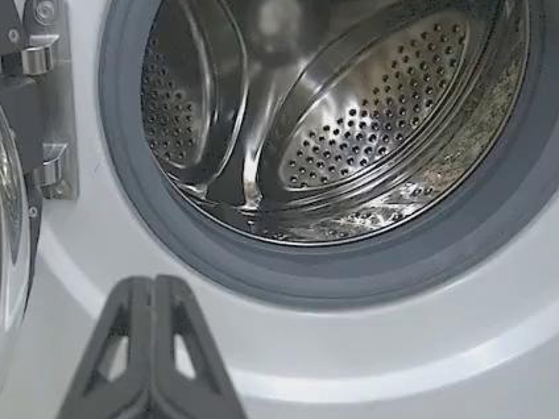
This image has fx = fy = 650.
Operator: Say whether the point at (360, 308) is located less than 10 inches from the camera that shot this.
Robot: No.
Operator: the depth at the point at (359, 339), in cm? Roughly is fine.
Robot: 53
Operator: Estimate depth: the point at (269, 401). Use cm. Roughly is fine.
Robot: 53
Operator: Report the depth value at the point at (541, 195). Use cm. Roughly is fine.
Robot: 50
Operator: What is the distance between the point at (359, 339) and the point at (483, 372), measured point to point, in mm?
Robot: 100
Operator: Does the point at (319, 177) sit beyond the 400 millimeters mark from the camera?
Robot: Yes.
